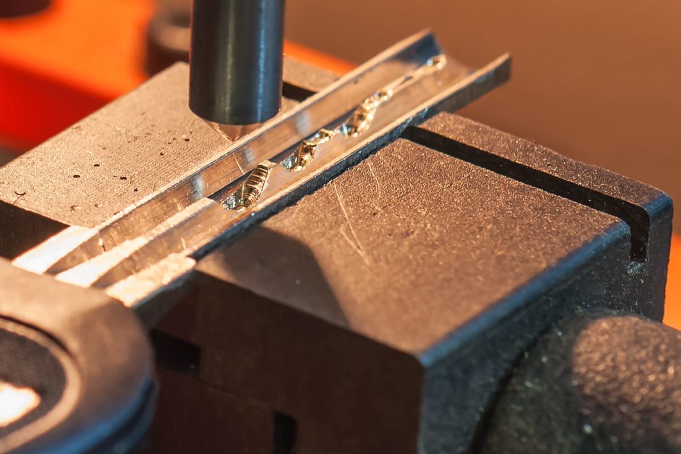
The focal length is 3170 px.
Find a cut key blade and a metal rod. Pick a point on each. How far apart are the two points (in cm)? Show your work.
Cut key blade: at (263, 171), depth ≈ 23.3 cm
Metal rod: at (238, 8), depth ≈ 21.5 cm
Offset across the image ≈ 1.3 cm
Depth offset = 23.3 - 21.5 = 1.8 cm
Distance = sqrt(offset across the image^2 + depth offset^2) = sqrt(1.3^2 + 1.8^2) = 2.2 cm
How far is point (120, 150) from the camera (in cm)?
23.7
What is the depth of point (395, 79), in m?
0.249
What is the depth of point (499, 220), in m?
0.228
